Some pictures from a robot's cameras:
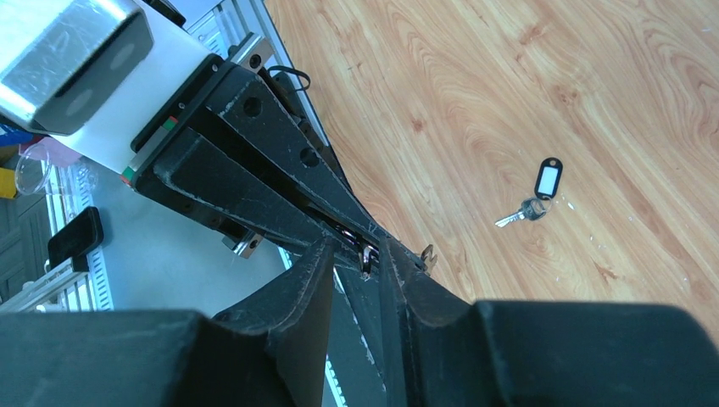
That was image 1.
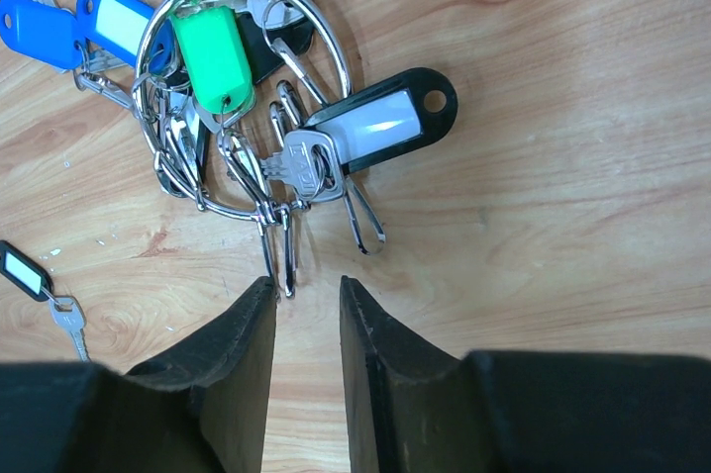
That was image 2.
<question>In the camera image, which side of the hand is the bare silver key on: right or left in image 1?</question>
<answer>right</answer>
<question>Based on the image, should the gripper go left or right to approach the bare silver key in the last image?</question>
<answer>left</answer>
